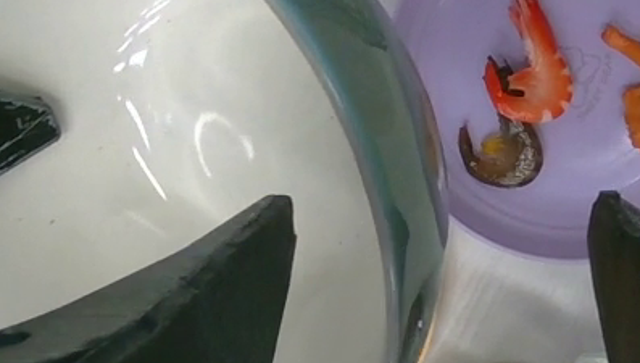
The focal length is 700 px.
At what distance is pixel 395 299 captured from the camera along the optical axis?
12.4 cm

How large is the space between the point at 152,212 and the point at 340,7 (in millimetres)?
114

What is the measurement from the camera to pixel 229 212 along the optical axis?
0.686 feet

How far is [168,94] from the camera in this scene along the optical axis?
0.679 feet

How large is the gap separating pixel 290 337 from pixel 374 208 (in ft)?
0.263

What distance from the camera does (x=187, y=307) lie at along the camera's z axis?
0.093 m

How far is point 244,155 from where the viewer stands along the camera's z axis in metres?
0.203

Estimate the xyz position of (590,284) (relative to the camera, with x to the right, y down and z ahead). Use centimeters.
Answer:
(15.6, 6.0, 38.5)

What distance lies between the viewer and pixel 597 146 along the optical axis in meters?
0.364

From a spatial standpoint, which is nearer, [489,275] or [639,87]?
[639,87]

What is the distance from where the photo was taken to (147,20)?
0.196 metres

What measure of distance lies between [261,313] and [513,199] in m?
0.284

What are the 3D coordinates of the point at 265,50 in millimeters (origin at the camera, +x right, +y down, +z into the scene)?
(-14, -34, 185)

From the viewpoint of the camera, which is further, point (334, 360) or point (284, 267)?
point (334, 360)

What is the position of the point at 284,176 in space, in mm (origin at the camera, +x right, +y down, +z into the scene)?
(-9, -2, 196)

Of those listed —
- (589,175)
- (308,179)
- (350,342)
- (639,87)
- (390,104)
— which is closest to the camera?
(390,104)

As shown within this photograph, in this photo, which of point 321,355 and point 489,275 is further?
point 489,275

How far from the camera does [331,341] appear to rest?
0.573 feet

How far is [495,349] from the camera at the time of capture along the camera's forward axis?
41.3 cm

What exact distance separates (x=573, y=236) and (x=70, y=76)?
0.890ft

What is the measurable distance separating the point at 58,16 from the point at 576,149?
0.274 metres

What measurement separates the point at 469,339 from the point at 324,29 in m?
0.337

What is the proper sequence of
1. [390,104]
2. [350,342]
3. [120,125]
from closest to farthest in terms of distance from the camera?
[390,104] → [350,342] → [120,125]
